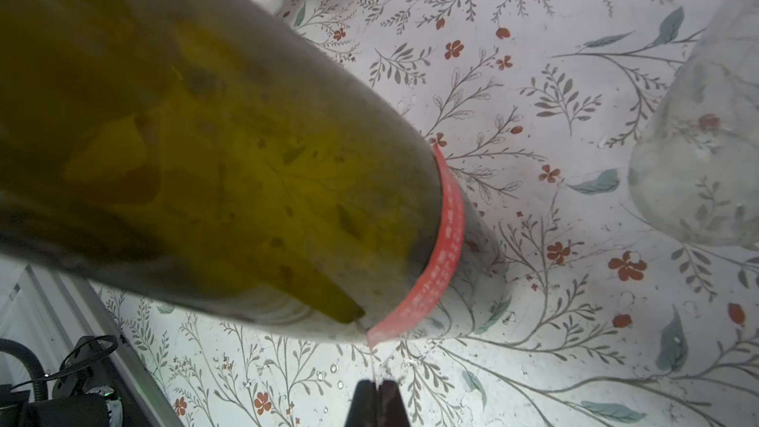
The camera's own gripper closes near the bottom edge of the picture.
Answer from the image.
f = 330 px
Seen from the gripper's frame, the fingertips reach the thin curled pink-red label by moving 0 cm to the right, 1 cm up and 2 cm forward.
